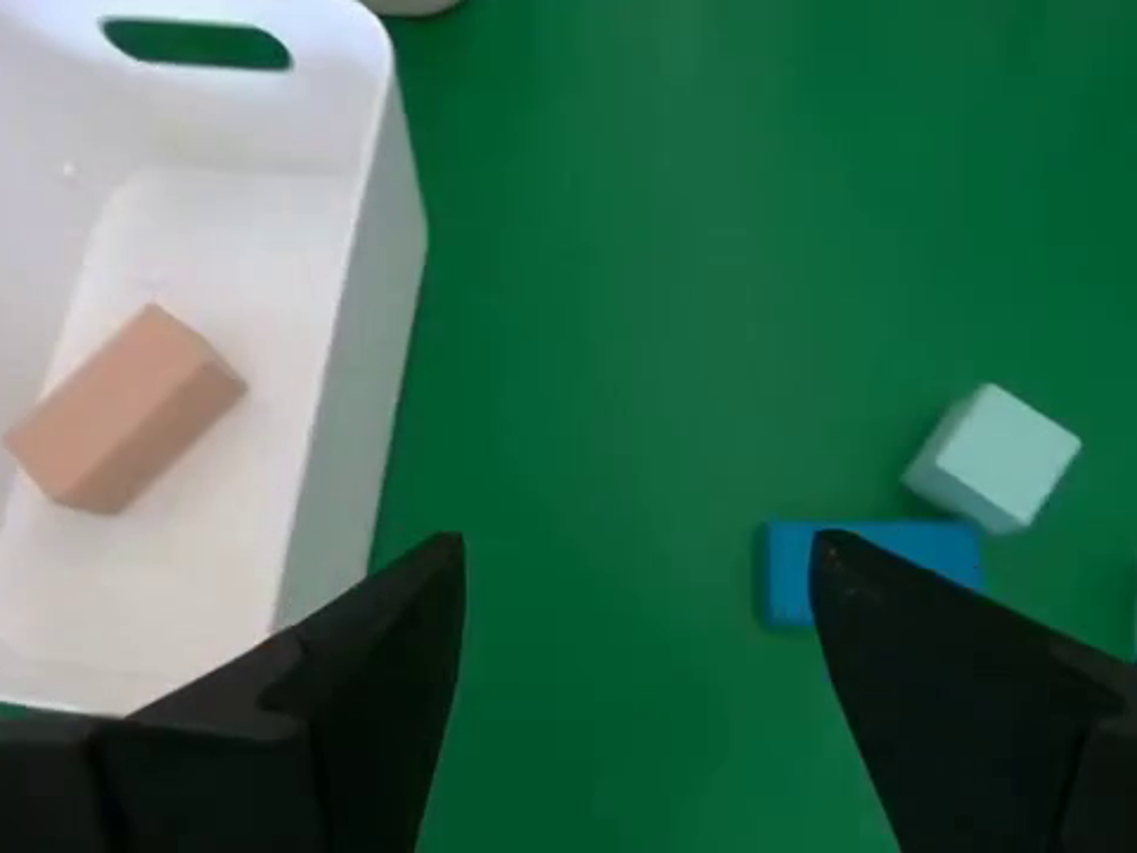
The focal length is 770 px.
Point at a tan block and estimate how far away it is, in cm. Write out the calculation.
Location: (121, 411)
Edges: (43, 490), (205, 341)
Size in pixels = √((205 − 43)² + (490 − 341)²) = 220 px
Actual size ≈ 6.2 cm
Distance from the camera = focal length × actual size ÷ size in pixels = 770 × 6.2 ÷ 220 = 21.7 cm
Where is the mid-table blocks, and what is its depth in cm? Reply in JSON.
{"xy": [789, 574], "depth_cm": 21.8}
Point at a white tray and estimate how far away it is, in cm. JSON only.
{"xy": [157, 143], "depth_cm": 26.6}
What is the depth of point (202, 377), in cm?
23.1
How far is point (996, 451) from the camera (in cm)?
20.8
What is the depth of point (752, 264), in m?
0.260
